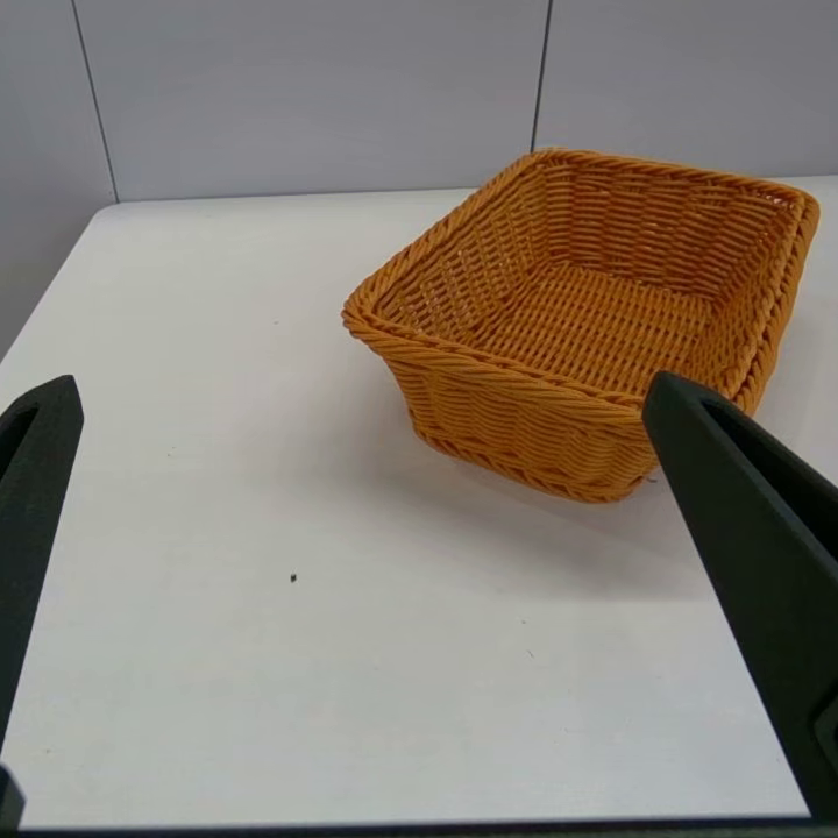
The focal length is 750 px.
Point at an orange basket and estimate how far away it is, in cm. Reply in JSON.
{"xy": [610, 269], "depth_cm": 55.9}
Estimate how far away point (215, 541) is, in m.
0.386
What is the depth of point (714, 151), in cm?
68.9
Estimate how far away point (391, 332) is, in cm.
37.2
